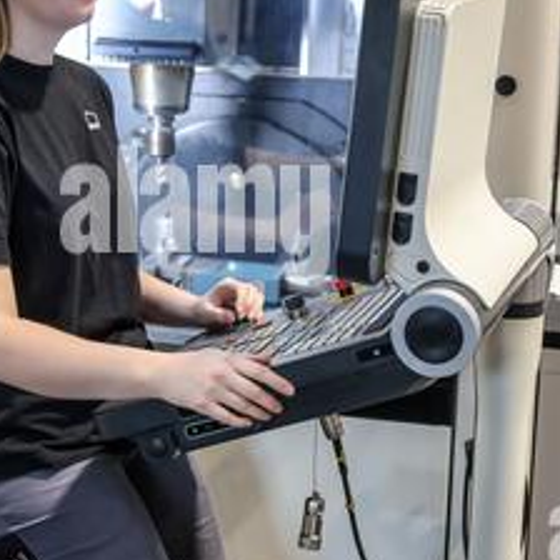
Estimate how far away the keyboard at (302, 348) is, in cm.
134.1
